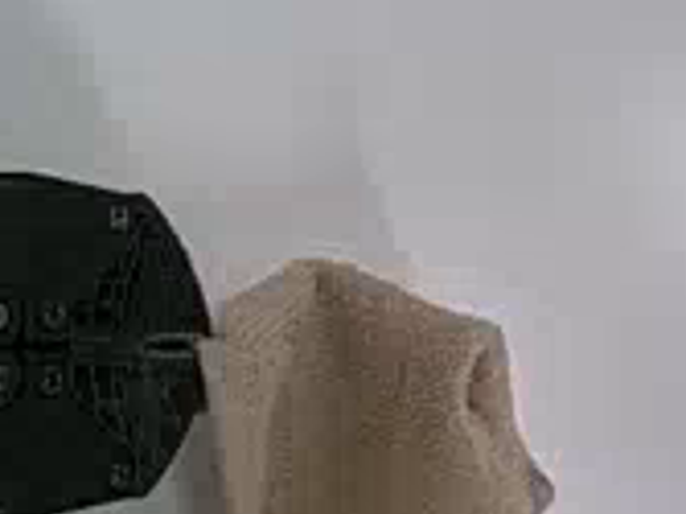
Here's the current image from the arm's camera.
Please tell me whether pixel [511, 158] or pixel [683, 302] is farther from the camera.
Answer:
Pixel [683, 302].
Checking: how far is pixel [605, 417] from my camera right now?
Answer:
43.1 cm.
Between pixel [71, 104] and pixel [437, 14], what's closest to the camera?
Answer:
Pixel [71, 104].
Give me the depth of pixel [585, 236].
Answer:
42.0 cm.
For this image, is pixel [474, 47] less than 30 cm away from the camera? (yes/no)
Answer:
No.
Determine the distance from pixel [511, 158] to pixel [683, 302].
Answer:
16.4 cm.
